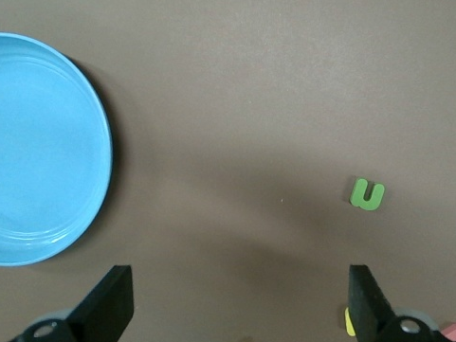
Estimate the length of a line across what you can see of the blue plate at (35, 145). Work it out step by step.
Real span ≈ 18.8 cm
Opposite edges: (35, 40), (35, 261)
Apparent span = 261 - 40 = 221 px
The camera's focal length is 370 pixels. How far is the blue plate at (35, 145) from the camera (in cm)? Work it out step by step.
Distance from the camera = focal length * real span / apparent span = 370 * 18.8 / 221 = 31.5 cm
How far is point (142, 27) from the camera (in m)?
0.316
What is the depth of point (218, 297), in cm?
32.4
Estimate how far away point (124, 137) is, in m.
0.323
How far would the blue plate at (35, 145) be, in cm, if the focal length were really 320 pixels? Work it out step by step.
Distance from the camera = focal length * real span / apparent span = 320 * 18.8 / 221 = 27.2 cm
